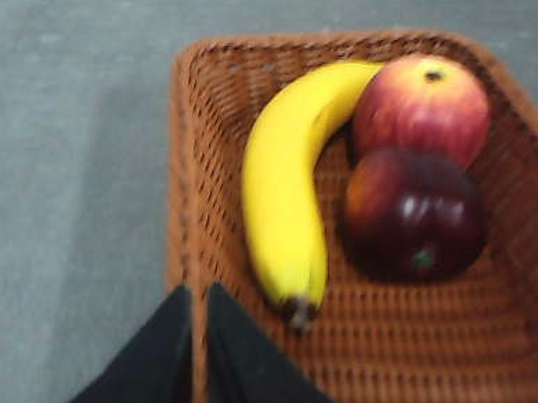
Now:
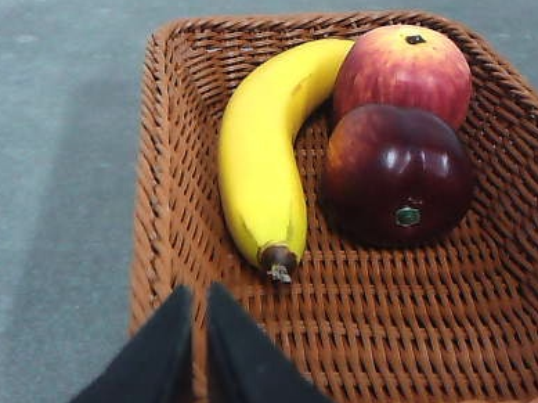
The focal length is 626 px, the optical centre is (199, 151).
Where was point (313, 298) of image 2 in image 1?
[331, 334]
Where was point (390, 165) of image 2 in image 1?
[407, 213]
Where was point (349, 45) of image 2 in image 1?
[369, 72]
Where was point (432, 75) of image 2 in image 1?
[449, 115]
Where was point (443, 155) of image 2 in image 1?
[457, 204]
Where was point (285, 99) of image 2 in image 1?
[306, 128]
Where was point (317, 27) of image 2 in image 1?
[338, 47]
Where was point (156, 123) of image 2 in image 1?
[183, 164]
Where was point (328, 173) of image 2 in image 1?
[347, 217]
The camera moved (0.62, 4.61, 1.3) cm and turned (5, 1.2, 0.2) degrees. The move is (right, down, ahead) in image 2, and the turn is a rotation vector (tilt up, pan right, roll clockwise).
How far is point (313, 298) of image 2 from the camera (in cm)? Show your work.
Same point in image 1: (331, 334)
Lens distortion: small
With the camera's turn undone = (331, 334) rotated by (-5, -1.2, -0.2) degrees = (322, 394)
Shift in y = 394 − 298 = 96 px
Pixels from centre = 394 − 151 = 243 px
Depth = (focal length × move down − pixels from centre × move ahead) ÷ shift = (626 × 4.61 − 243 × 1.3) ÷ 96 = (2885.86 − 315.9) ÷ 96 = 2569.96 ÷ 96 = 26.8 cm
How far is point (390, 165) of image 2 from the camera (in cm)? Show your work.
Same point in image 1: (407, 213)
Lens distortion: small
With the camera's turn undone = (407, 213) rotated by (-5, -1.2, -0.2) degrees = (395, 267)
Shift in y = 267 − 165 = 102 px
Pixels from centre = 267 − 151 = 116 px
Depth = (focal length × move down − pixels from centre × move ahead) ÷ shift = (626 × 4.61 − 116 × 1.3) ÷ 102 = (2885.86 − 150.8) ÷ 102 = 2735.06 ÷ 102 = 26.8 cm
